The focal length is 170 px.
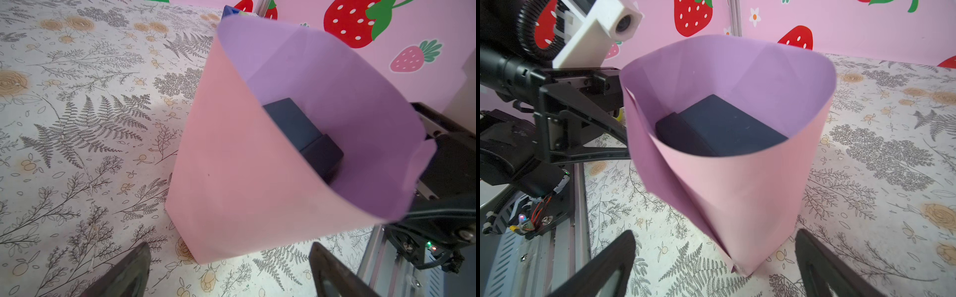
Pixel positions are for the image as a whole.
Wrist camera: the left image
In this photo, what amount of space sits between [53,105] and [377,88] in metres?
0.36

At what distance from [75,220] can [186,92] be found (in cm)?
23.8

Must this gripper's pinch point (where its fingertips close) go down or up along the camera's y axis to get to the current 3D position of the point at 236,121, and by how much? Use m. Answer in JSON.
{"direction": "up", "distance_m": 0.062}

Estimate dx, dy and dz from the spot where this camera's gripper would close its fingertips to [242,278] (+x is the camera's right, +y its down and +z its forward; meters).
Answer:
(0.014, 0.084, 0.101)

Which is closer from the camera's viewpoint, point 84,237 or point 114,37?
point 84,237

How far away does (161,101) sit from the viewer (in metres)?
0.28

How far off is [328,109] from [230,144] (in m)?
0.14

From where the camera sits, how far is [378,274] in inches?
10.35

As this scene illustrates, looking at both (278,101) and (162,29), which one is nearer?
(278,101)

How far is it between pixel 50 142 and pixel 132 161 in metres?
0.09

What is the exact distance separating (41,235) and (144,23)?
0.42 m

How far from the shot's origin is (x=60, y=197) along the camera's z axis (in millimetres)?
174

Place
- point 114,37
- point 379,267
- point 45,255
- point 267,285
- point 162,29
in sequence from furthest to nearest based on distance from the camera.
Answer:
1. point 162,29
2. point 114,37
3. point 379,267
4. point 267,285
5. point 45,255

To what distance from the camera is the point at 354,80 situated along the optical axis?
0.14 meters

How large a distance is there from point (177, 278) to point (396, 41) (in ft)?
2.46

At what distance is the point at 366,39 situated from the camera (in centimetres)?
52.3

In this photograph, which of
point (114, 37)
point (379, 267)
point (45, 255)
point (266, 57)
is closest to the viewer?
point (266, 57)

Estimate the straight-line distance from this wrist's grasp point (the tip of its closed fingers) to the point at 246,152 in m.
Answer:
0.06

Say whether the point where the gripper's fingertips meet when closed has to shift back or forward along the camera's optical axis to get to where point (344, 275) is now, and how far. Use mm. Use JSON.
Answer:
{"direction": "back", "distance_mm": 26}

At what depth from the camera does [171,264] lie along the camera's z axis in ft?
0.58

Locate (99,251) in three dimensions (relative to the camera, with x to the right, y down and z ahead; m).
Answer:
(-0.130, 0.088, 0.164)

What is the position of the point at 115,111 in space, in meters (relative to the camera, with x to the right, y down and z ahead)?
(-0.170, -0.062, 0.245)

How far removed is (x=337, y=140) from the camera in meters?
0.16

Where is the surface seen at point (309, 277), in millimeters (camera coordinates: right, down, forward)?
(105, 153, 223)

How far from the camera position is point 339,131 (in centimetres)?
15.8

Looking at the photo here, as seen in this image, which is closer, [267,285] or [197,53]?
[267,285]

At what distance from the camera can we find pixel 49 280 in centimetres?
14.3
